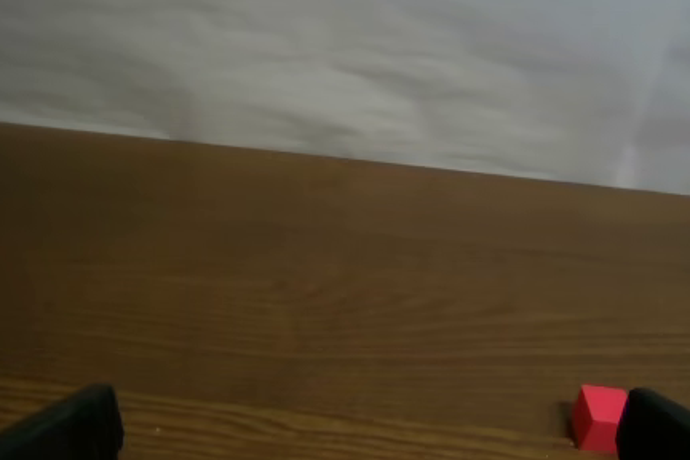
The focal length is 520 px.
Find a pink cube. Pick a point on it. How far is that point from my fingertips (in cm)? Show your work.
Where the fingertips would meet: pixel (363, 419), depth: about 9.6 cm
Pink cube: pixel (599, 408), depth: about 29.6 cm
Ahead = object depth - fingertip depth = 29.6 - 9.6 = 20.0 cm
Right of the fingertips: about 13.6 cm
Down from the fingertips: about 6.8 cm
Total distance = sqrt(ahead^2 + right^2 + down^2) = sqrt(20.0^2 + 13.6^2 + 6.8^2) = 25.1 cm
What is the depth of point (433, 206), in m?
0.563
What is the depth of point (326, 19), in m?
0.578
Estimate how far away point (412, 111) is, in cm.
62.5
